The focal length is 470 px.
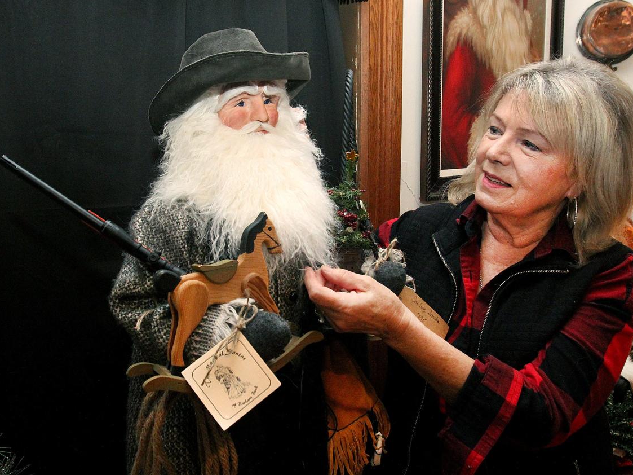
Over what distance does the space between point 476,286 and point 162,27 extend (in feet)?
3.28

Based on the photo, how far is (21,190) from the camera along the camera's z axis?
109 cm

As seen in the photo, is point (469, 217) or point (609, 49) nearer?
point (469, 217)

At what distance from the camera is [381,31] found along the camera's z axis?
5.14 feet

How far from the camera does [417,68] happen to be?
1743mm

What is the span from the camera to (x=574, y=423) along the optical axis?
942 millimetres

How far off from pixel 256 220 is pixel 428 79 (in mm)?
1160

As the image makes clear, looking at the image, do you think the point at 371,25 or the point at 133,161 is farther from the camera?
the point at 371,25

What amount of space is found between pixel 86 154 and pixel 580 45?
2011 millimetres

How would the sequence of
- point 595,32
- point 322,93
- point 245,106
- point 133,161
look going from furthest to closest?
point 595,32, point 322,93, point 133,161, point 245,106

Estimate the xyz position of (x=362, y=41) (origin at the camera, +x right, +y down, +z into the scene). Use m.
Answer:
(0.15, -0.65, 1.57)

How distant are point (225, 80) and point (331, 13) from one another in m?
0.69

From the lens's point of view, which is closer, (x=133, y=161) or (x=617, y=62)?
(x=133, y=161)

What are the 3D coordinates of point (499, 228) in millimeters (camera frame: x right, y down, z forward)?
(425, -21, 1102)

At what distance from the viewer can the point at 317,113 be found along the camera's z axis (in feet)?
4.84

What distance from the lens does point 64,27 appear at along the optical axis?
1.09 meters

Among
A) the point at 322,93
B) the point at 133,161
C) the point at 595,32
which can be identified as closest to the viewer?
the point at 133,161

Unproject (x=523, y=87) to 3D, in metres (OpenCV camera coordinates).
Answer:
(0.44, -0.32, 1.01)

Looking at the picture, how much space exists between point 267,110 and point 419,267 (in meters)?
0.50

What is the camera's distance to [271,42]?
4.40 ft

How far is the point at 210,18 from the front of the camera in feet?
4.15

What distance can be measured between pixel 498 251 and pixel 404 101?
84 cm

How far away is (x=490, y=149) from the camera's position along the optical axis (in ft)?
3.35
